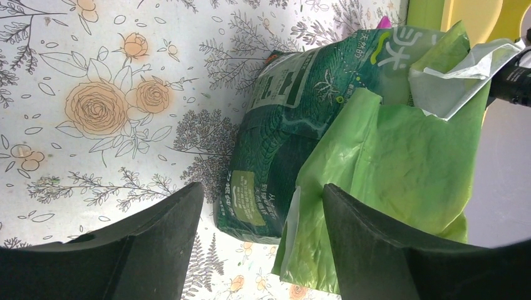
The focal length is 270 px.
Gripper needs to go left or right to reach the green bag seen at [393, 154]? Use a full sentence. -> In the photo, the green bag seen at [393, 154] is found to the right of the gripper.
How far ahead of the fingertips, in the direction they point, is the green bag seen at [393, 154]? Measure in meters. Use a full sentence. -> To be level with the green bag seen at [393, 154], the gripper must still advance 0.029 meters.
